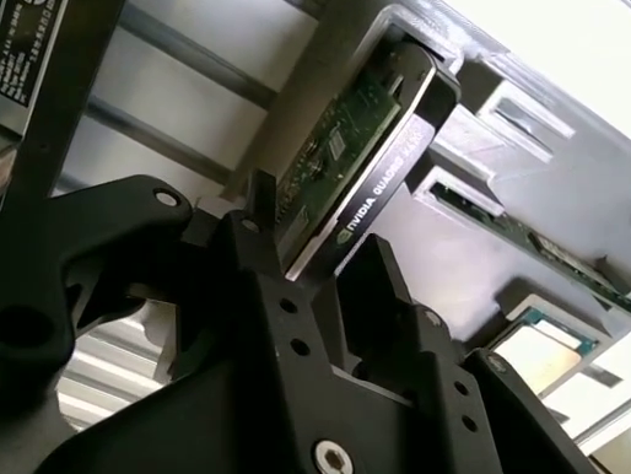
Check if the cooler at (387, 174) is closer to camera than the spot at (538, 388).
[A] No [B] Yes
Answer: [B]
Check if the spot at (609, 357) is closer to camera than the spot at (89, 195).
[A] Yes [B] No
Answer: [B]
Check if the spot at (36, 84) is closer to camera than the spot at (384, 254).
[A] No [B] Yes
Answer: [A]
